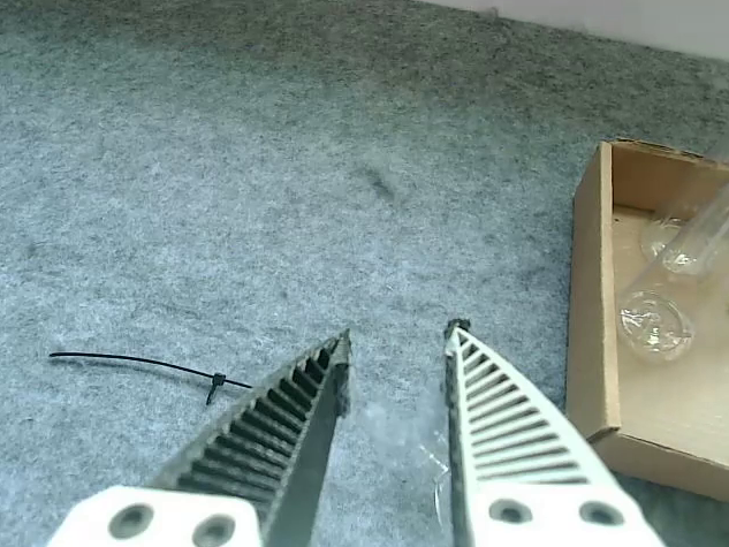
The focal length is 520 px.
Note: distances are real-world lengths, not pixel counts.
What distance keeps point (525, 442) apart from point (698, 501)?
17.2cm

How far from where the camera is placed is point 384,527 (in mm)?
198

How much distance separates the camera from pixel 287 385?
0.368 feet

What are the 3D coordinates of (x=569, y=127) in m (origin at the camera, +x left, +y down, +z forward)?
(-0.128, -0.091, 0.325)

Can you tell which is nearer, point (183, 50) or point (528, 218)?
point (528, 218)

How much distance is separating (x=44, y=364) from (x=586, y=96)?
34.5 centimetres

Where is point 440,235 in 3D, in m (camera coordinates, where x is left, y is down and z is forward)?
(-0.040, -0.020, 0.274)

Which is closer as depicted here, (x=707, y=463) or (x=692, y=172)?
(x=707, y=463)

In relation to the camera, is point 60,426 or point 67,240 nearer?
point 60,426

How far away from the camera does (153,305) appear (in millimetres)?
244

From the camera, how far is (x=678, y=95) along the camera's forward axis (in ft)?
1.142

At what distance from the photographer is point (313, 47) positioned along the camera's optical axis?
354mm

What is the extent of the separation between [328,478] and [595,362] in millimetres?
114

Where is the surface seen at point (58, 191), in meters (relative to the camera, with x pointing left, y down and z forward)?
(0.162, -0.043, 0.277)

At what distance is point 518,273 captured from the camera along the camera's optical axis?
10.36 inches

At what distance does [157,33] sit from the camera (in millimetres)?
354

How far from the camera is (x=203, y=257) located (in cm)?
25.9

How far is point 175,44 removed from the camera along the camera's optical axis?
349 mm

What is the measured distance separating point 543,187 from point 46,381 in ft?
0.872

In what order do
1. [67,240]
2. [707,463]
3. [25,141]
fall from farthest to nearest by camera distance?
1. [25,141]
2. [67,240]
3. [707,463]

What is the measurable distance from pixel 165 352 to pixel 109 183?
4.29 inches

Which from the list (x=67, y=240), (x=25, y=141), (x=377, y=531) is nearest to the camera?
(x=377, y=531)

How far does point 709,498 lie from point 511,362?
92 millimetres
